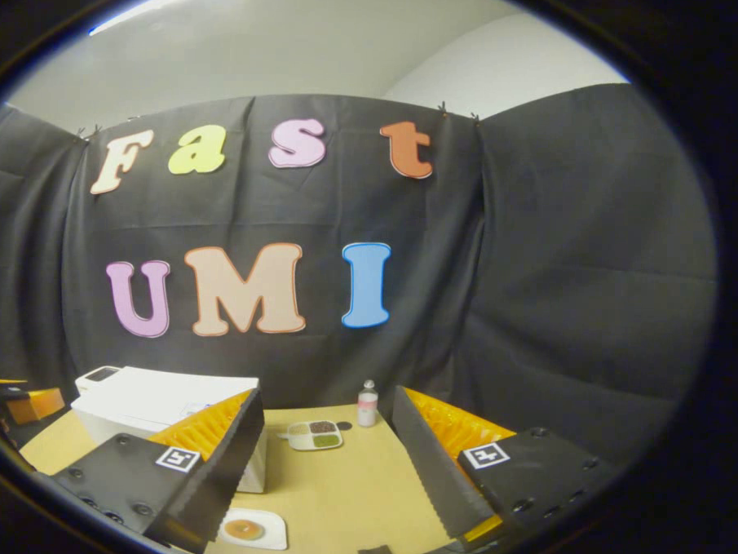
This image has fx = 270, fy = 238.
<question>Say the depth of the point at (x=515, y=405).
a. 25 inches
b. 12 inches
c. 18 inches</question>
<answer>a</answer>
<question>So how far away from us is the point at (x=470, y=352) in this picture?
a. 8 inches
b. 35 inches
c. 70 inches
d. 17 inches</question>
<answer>b</answer>
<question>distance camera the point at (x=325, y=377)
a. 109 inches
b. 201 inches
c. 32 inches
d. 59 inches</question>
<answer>c</answer>
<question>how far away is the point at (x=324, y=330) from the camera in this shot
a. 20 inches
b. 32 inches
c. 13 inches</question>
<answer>b</answer>
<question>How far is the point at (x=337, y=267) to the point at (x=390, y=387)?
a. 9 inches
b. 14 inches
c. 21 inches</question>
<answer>c</answer>
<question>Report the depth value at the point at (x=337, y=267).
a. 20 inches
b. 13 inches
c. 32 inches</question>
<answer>c</answer>
